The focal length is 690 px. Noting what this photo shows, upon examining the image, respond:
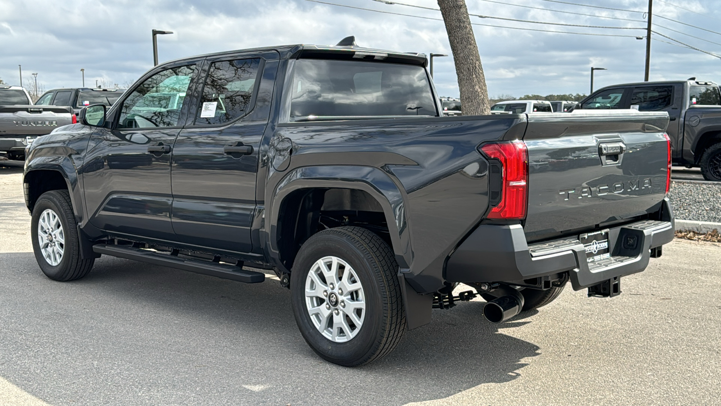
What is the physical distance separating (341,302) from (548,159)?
1475 millimetres

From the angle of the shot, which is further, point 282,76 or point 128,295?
point 128,295

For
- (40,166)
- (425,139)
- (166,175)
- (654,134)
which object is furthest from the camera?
(40,166)

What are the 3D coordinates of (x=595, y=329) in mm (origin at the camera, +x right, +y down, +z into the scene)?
(1667, 902, 4898)

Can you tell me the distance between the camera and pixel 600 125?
12.7 feet

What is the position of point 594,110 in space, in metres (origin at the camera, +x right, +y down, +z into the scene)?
(1.39, -0.55, 4.09)

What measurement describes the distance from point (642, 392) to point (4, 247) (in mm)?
7063

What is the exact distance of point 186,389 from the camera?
3.77m

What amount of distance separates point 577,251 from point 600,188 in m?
0.46

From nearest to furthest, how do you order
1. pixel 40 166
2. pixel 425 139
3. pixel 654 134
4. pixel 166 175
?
1. pixel 425 139
2. pixel 654 134
3. pixel 166 175
4. pixel 40 166

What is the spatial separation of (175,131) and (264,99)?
0.89m

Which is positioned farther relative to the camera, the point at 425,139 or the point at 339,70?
the point at 339,70

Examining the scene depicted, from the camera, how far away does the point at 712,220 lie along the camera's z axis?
8812mm

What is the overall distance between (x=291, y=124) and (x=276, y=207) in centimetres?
55

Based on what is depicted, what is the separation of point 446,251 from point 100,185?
11.3 feet

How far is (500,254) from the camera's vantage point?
3.45 m

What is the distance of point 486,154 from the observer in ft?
11.3

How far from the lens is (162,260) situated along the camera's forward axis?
528cm

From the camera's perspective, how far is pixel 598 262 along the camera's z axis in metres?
3.97

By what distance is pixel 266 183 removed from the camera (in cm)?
451

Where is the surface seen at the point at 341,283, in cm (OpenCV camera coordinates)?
(-11, 48, 412)

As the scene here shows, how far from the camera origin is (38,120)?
16.3 meters
